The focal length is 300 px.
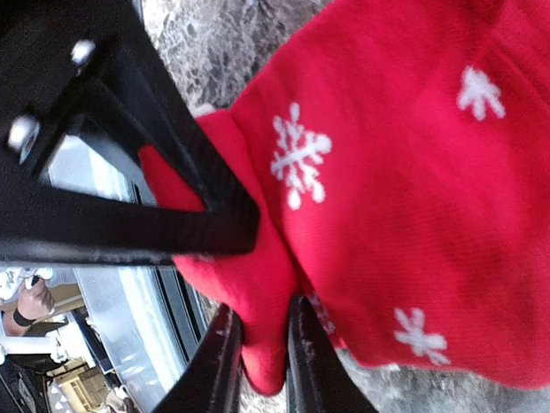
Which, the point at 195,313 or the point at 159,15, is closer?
the point at 159,15

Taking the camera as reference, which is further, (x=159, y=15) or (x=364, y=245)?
(x=159, y=15)

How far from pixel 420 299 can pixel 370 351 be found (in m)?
0.023

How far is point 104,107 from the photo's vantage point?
0.075 metres

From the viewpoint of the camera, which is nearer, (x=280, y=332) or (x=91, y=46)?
(x=91, y=46)

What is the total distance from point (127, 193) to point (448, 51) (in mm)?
174

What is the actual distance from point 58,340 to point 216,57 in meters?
0.985

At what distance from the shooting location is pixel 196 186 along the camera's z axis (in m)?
0.072

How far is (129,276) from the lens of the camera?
206mm

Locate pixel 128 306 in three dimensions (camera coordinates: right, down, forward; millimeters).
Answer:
(-127, 88, 235)

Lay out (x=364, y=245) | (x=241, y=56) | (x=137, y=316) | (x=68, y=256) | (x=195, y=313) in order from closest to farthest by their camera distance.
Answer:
(x=68, y=256) → (x=364, y=245) → (x=241, y=56) → (x=195, y=313) → (x=137, y=316)

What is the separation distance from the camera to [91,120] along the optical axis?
0.074 meters

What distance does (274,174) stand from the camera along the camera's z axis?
0.081 meters

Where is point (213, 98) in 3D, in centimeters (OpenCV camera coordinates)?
(-2.1, -3.7, 9.9)

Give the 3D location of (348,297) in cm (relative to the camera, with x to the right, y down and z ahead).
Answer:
(1.8, 2.2, 7.0)

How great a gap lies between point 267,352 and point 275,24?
89mm

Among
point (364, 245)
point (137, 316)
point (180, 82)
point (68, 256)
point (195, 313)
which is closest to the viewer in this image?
point (68, 256)

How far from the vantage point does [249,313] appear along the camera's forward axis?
0.241 feet

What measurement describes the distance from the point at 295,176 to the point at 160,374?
25.1 cm

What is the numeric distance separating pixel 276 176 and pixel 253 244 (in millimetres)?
19

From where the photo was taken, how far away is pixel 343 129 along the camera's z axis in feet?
0.208

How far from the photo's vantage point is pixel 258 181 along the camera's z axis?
0.085 m

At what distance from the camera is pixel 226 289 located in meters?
0.073
